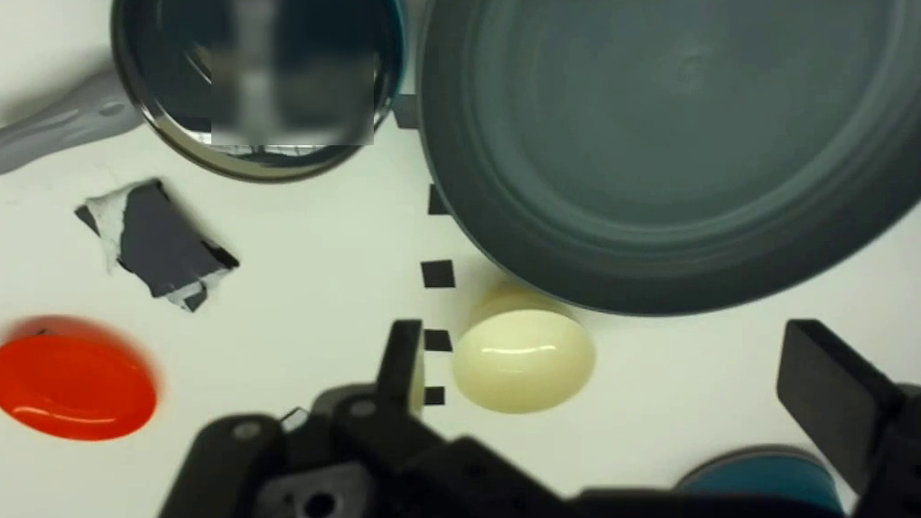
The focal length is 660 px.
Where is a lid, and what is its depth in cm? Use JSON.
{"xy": [256, 23], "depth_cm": 26.8}
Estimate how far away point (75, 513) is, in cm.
50.3
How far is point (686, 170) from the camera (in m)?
0.341
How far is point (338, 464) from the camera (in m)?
0.112
